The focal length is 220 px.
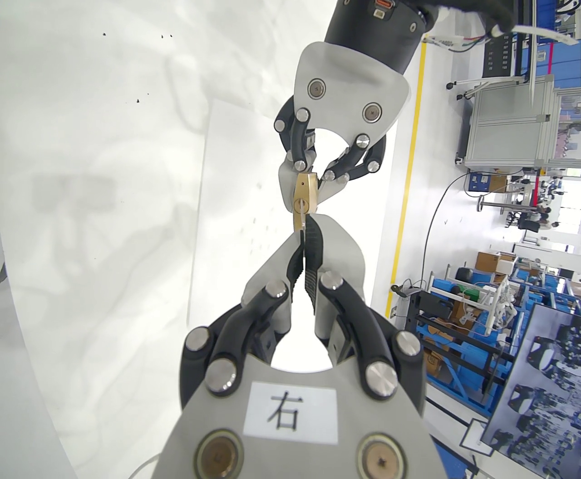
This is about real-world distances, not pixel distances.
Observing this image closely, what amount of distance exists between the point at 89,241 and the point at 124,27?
22.1cm

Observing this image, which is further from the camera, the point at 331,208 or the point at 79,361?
the point at 331,208

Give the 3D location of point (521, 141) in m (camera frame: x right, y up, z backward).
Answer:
(2.537, 0.972, -2.222)

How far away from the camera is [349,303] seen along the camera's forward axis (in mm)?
80

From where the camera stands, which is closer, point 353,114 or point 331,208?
point 353,114

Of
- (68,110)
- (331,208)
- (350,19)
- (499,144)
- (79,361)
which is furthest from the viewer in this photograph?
(499,144)

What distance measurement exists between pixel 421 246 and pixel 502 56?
2.118 meters

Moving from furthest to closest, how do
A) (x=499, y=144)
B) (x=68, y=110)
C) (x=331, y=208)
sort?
(x=499, y=144) > (x=331, y=208) > (x=68, y=110)

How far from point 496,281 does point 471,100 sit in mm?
3126

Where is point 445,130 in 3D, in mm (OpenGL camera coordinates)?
(1715, 1105, -2373)

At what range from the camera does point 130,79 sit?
206mm

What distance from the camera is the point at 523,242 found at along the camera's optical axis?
5.188 meters

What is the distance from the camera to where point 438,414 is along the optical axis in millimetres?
2354

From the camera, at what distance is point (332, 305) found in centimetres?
8.3

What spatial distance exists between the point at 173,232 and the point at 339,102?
227 mm

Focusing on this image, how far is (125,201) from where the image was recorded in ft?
0.736

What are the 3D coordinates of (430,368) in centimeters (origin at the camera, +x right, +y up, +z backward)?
(160.2, -162.2, -240.7)

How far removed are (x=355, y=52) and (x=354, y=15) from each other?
20mm

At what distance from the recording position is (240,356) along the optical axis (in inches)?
2.48

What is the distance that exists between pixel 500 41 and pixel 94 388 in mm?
3611

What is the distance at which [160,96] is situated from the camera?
0.223m

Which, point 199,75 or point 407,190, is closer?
point 199,75

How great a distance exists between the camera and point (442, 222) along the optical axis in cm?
275.8
